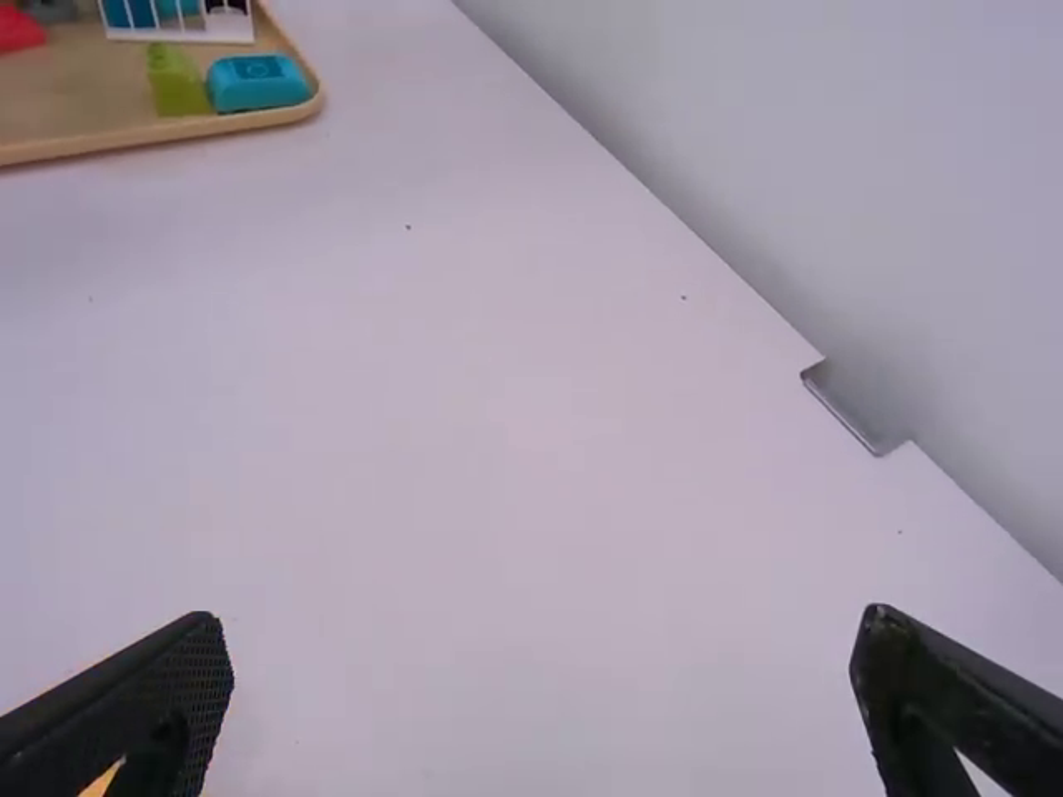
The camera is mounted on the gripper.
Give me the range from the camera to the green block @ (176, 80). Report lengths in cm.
The green block @ (176, 80) sits about 40.3 centimeters away.

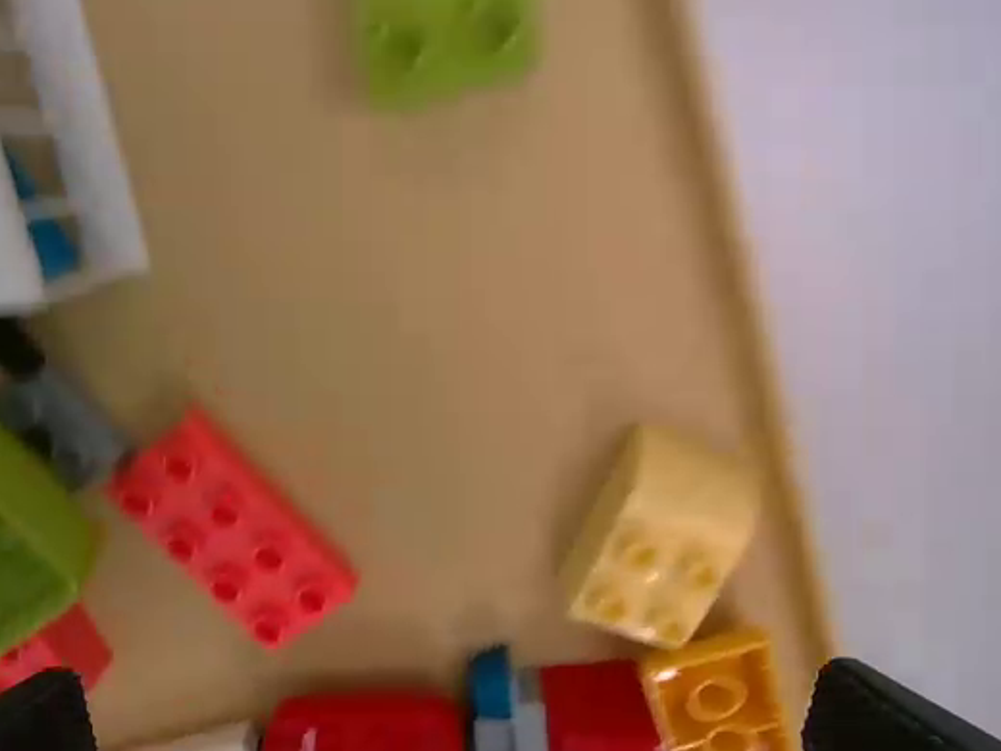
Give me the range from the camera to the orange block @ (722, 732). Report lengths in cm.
The orange block @ (722, 732) sits about 20.1 centimeters away.

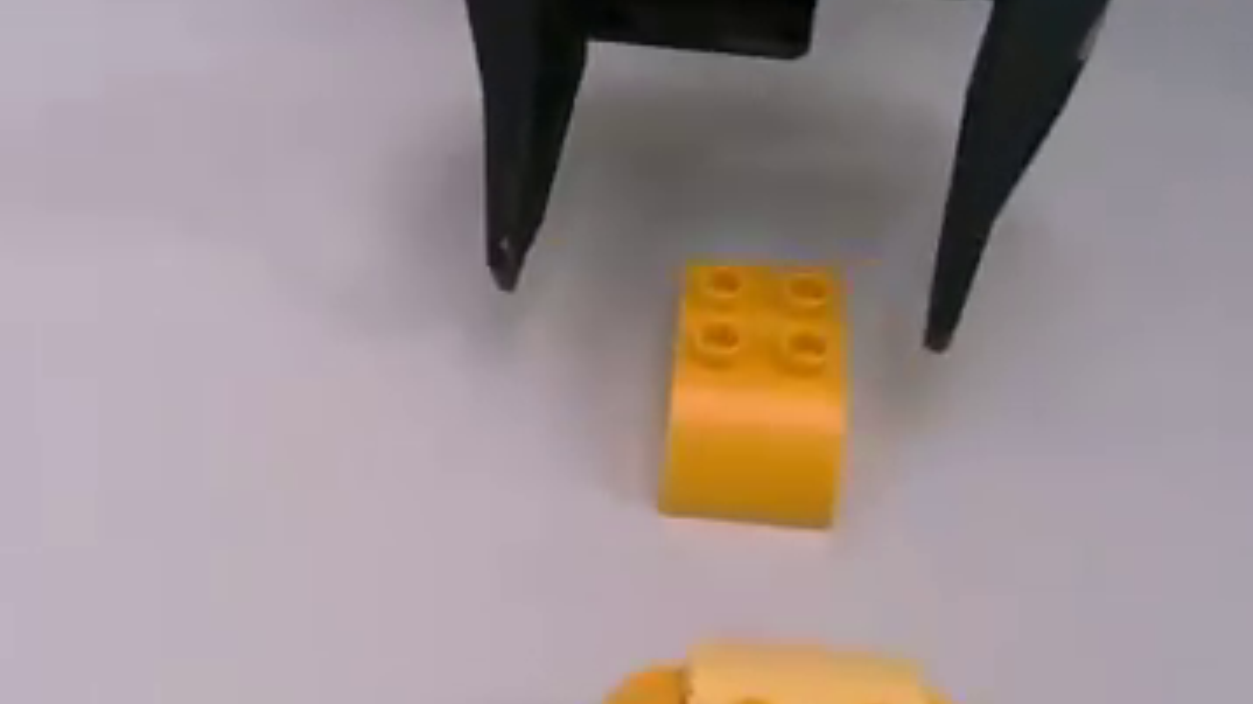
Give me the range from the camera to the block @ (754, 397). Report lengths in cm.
The block @ (754, 397) sits about 24.5 centimeters away.

